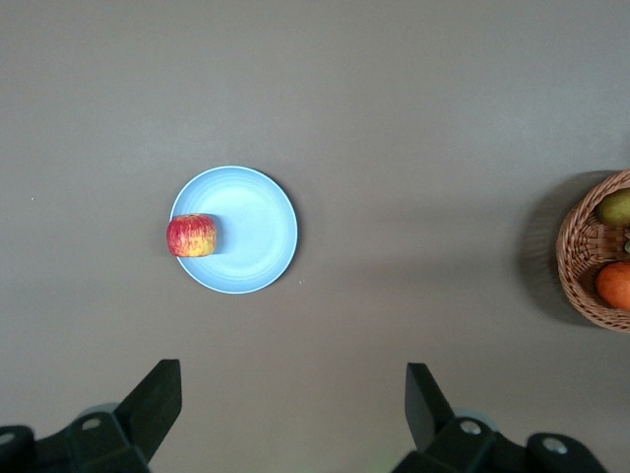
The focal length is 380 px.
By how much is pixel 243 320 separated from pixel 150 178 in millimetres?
275

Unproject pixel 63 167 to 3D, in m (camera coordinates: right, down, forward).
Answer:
(-0.409, -0.118, 0.608)

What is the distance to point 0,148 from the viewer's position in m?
0.606

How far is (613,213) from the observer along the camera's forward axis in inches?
21.06

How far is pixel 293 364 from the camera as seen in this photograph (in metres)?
0.650

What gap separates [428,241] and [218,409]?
465 mm

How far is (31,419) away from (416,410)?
82.8 centimetres

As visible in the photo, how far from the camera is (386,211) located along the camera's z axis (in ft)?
1.969

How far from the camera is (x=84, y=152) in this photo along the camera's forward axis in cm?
60.2

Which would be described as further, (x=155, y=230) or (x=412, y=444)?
(x=412, y=444)

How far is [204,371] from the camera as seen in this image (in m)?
0.660

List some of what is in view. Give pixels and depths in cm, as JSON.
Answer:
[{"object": "apple", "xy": [192, 236], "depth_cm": 54.7}]

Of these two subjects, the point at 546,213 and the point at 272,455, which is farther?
the point at 272,455

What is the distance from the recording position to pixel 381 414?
66.0cm

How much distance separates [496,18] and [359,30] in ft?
0.649

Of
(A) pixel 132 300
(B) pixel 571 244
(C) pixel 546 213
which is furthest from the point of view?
(A) pixel 132 300

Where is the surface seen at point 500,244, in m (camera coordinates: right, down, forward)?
(0.289, 0.007, 0.602)

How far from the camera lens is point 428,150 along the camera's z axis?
58.2 centimetres
